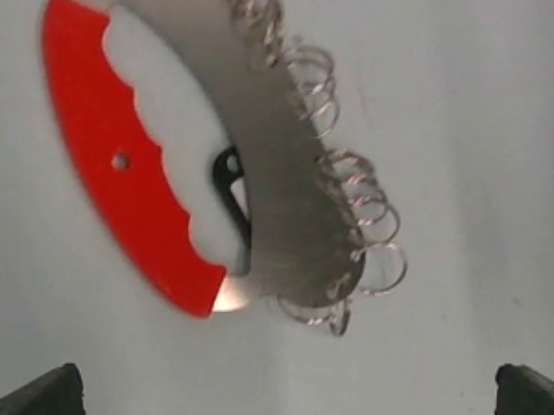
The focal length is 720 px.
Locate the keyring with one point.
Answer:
(181, 165)

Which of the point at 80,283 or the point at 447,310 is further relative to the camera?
the point at 447,310

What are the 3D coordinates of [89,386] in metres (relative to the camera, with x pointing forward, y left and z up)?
(0.230, 0.061, -0.058)

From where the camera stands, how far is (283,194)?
271mm

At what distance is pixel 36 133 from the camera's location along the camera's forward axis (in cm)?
24.0

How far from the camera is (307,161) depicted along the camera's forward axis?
0.915 feet

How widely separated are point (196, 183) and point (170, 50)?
4.8 centimetres

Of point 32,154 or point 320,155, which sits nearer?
point 32,154

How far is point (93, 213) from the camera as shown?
0.242 metres

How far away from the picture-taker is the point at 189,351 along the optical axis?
24.6cm

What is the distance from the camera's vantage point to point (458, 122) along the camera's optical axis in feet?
1.031

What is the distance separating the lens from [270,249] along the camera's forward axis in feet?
0.869

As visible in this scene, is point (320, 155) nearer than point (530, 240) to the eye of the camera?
Yes

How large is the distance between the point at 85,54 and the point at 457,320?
0.574 feet

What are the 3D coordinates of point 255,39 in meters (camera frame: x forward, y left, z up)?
(0.280, 0.008, 0.062)

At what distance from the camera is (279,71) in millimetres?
282

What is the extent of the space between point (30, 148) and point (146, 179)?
0.126 ft
